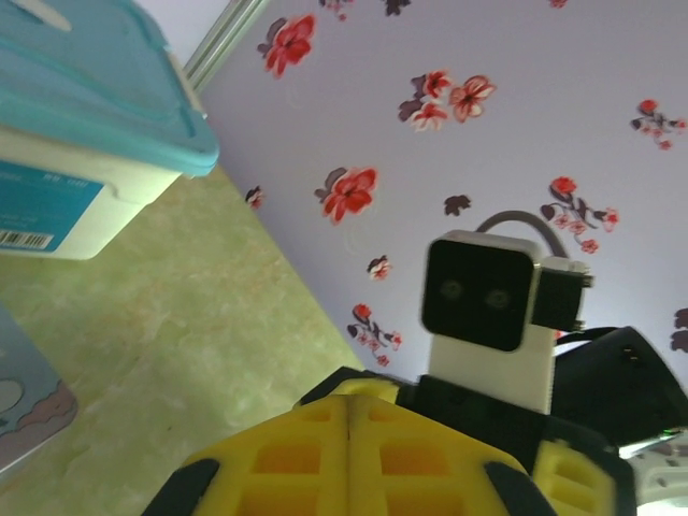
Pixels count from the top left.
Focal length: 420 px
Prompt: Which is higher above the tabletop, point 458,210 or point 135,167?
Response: Point 458,210 is higher.

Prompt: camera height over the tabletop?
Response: It's 35.2 cm up.

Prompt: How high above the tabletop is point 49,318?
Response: Its height is 0.0 cm.

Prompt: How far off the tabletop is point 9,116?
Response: It's 16.9 cm up.

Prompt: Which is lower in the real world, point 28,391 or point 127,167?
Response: It's point 28,391.

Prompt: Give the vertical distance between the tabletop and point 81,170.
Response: Its height is 12.8 cm.

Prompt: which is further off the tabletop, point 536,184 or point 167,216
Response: It's point 536,184.

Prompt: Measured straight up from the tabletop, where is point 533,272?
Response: Its height is 33.6 cm.

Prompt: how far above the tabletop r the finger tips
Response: The tips are 29.7 cm up.

